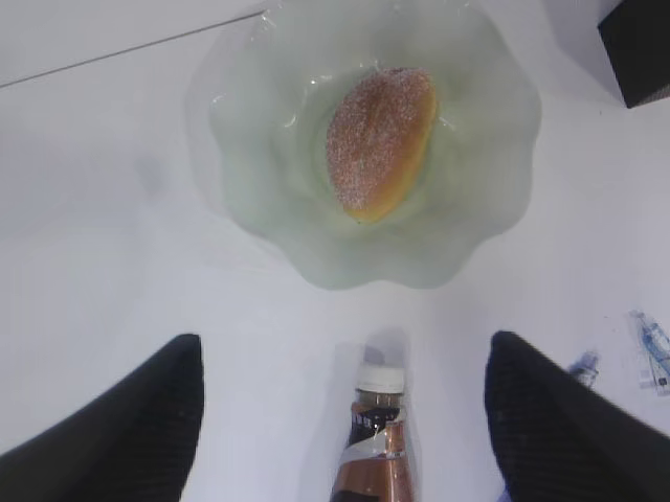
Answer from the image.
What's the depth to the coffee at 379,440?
Approx. 33.2 centimetres.
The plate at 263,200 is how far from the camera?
Approx. 35.6 centimetres.
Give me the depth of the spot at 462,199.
Approx. 37.5 centimetres.
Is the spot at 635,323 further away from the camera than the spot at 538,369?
Yep.
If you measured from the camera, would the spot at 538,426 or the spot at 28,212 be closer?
The spot at 538,426.
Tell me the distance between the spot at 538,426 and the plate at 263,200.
Approx. 28.3 centimetres.
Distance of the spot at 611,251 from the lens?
Approx. 38.6 centimetres.
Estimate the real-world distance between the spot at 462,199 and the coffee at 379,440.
Approx. 17.6 centimetres.
